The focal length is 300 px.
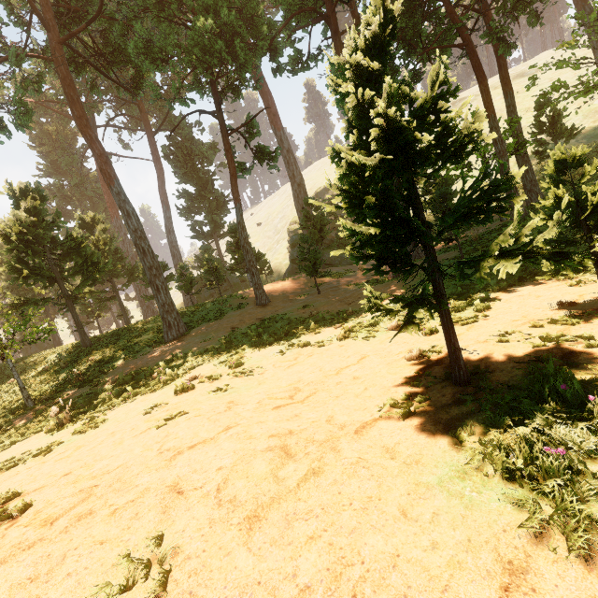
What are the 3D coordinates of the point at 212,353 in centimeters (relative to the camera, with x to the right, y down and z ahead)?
(-380, 240, 1315)

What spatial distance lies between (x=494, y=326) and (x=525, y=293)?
331cm

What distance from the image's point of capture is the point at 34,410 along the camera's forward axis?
1317cm

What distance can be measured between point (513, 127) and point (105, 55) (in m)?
26.5

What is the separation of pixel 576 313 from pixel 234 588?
8.39 m

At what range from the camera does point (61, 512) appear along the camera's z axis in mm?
4152

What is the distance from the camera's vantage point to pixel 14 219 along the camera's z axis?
58.4 feet

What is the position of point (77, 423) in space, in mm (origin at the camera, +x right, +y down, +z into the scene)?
(-7126, 4006, 9602)

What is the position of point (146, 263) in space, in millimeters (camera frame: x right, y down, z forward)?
(-8454, -1939, 16547)

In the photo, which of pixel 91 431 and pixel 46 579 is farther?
pixel 91 431

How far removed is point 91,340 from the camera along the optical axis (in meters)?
21.5

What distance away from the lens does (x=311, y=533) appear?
3014 millimetres

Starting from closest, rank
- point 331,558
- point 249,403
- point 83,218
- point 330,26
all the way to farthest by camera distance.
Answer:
point 331,558 → point 249,403 → point 330,26 → point 83,218

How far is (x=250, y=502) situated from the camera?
355 centimetres

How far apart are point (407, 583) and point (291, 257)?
93.8ft

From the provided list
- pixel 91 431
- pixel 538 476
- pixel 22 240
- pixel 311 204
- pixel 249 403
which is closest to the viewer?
pixel 538 476

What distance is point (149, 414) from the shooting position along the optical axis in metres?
7.75

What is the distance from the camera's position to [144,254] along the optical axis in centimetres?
1644

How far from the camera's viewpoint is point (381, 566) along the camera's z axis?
2566 millimetres

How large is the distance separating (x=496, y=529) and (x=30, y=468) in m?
8.86

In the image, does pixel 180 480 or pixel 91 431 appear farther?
pixel 91 431

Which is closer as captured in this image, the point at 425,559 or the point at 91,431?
the point at 425,559

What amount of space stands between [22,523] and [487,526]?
5833 mm
